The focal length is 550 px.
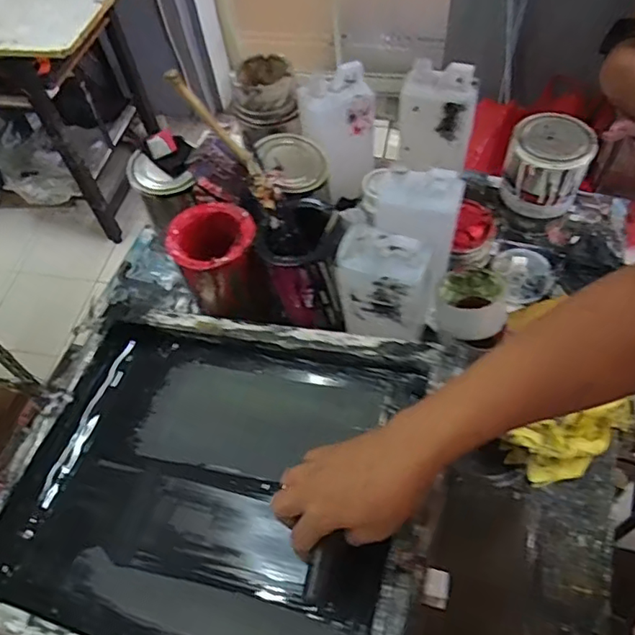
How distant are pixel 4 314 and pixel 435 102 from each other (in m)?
1.695

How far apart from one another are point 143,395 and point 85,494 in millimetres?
139

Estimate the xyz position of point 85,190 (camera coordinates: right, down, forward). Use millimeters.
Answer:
(-756, -415, 1802)

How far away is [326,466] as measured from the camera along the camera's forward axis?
0.453m

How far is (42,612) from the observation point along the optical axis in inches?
23.40

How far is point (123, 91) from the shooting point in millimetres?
2186

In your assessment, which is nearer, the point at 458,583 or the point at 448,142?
the point at 458,583

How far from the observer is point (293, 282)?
0.678 m

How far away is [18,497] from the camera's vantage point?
0.649 meters

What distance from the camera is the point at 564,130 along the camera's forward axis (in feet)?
2.509

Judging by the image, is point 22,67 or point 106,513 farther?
point 22,67

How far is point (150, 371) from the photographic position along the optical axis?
2.471ft

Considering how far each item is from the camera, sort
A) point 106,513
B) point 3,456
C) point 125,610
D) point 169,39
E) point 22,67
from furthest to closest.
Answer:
point 169,39 → point 22,67 → point 3,456 → point 106,513 → point 125,610

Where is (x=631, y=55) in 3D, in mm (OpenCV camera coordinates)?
(753, -629, 1314)

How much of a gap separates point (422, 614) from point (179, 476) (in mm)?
310

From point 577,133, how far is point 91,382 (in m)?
0.742

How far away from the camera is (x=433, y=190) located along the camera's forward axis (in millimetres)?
630

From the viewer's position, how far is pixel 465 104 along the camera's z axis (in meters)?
0.723

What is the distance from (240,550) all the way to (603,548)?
1.319ft

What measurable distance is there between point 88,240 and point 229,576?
1733 millimetres

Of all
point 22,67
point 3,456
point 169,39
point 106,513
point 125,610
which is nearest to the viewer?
point 125,610

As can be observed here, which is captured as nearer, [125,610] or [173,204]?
[125,610]

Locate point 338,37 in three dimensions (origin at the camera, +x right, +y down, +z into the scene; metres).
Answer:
(0.090, -1.173, 2.305)
